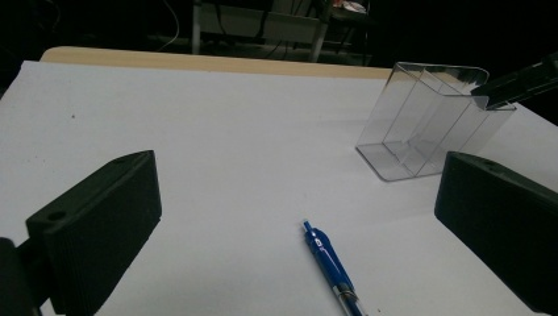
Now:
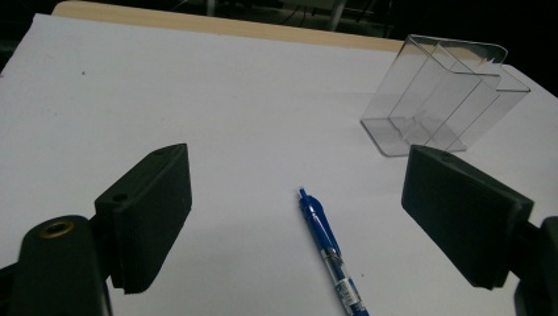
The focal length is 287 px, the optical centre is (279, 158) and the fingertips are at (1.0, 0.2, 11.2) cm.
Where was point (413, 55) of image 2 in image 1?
[402, 81]
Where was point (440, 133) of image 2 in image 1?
[435, 156]
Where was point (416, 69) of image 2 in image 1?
[405, 94]
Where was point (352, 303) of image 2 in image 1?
out of view
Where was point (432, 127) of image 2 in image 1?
[427, 150]
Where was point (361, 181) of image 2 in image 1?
[364, 208]
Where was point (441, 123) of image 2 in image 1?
[436, 145]
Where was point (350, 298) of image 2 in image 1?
out of view
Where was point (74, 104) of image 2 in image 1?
[63, 149]
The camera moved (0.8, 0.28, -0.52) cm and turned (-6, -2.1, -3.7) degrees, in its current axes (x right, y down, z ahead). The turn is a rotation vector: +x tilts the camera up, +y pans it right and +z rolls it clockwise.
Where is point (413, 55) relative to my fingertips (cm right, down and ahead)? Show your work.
In image 1: (402, 81)
Lens distortion: small
Corrected for the turn = (402, 81) rotated by (6, 2.1, 3.7) degrees = (425, 55)
Disparity in x = 425 - 413 = 12 px
Pixels from centre = 425 - 279 = 146 px
Depth = (focal length * move right - pixels from centre * move ahead) / disparity = (287 * 0.8 - 146 * (-0.52)) / 12 = (229.6 - (-75.92)) / 12 = 305.52 / 12 = 25.5 cm
Right of the camera: about 12.1 cm
Down from the camera: about -9.2 cm
Offset = (right, down, depth) - fingertips = (12.1, -9.2, 25.5) - (1.0, 0.2, 11.2) = (11.1, -9.4, 14.3) cm
Would the fingertips close on that exact spot? no
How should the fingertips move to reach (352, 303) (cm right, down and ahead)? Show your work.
In image 1: out of view, so can't triangulate
Depth by eye: about 17.7 cm
Right of the camera = (x - centre x) * depth / focal length = (352 - 279) * 17.7 / 287 = 4.5 cm
Down from the camera = (y - centre y) * depth / focal length = (303 - 158) * 17.7 / 287 = 8.9 cm
Offset = (right, down, depth) - fingertips = (4.5, 8.9, 17.7) - (1.0, 0.2, 11.2) = (3.5, 8.7, 6.5) cm
Would the fingertips close on that exact spot? no
